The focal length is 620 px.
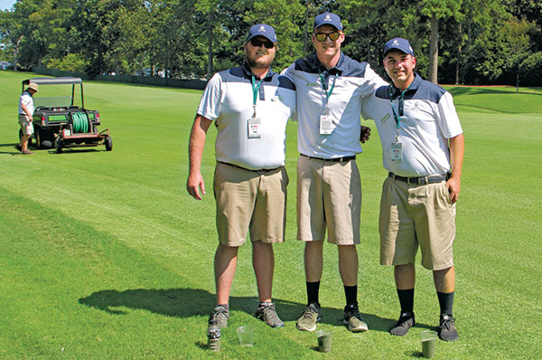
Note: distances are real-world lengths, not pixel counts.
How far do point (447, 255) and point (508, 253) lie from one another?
221 centimetres

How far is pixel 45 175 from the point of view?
11.3 m

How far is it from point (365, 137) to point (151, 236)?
3.08m

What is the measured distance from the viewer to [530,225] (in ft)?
24.8

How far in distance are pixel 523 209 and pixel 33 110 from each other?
43.1ft

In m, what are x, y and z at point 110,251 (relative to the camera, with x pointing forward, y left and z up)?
(6.25, 1.62, -0.72)

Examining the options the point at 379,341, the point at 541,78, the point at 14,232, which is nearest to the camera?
the point at 379,341

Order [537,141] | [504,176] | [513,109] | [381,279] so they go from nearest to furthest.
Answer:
[381,279]
[504,176]
[537,141]
[513,109]

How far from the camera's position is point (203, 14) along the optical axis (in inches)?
2953

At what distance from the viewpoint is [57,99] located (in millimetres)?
17438

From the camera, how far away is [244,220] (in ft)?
15.1

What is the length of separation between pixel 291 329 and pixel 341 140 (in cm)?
142

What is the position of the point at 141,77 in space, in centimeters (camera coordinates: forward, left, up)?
(7481, 1572, 1244)

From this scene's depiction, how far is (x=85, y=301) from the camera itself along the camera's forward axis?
4.85 metres

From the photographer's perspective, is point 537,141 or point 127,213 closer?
point 127,213

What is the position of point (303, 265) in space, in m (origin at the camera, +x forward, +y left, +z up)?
(5.89, -0.31, -0.82)

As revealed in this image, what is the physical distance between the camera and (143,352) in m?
3.99

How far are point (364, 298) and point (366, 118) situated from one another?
4.81 feet

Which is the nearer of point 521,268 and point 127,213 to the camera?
point 521,268

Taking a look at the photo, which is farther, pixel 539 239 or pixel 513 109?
pixel 513 109

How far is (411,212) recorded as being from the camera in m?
4.51

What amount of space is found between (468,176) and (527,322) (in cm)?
710

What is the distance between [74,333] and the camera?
4.27m
